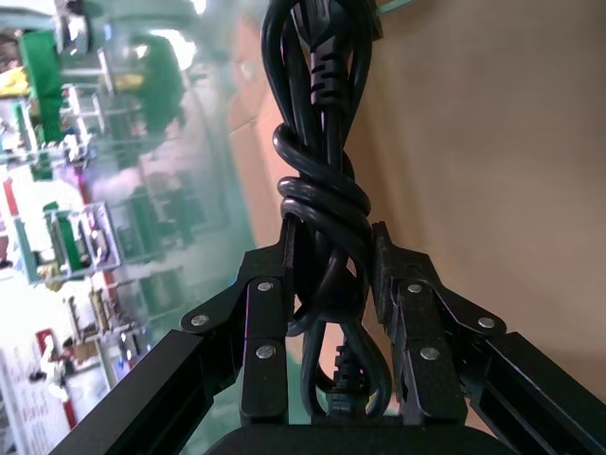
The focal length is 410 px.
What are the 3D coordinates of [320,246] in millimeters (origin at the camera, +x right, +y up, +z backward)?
(7, -7, -153)

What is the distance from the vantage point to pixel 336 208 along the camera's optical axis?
0.146 m

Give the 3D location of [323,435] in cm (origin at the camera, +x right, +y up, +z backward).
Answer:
(0.3, -3.6, -7.0)

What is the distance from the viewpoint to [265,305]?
11.2 cm

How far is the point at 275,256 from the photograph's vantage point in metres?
0.138

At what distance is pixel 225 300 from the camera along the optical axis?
0.387 feet

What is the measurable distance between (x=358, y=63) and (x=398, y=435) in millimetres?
129

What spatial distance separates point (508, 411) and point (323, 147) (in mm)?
102

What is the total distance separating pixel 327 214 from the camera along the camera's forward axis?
0.148 metres

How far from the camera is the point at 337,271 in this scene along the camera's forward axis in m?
0.151

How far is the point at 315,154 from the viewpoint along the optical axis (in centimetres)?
15.2

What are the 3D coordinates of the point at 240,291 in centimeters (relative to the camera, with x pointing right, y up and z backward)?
(-1.8, -1.9, -12.1)

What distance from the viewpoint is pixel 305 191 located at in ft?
0.485

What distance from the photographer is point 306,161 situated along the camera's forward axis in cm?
14.8
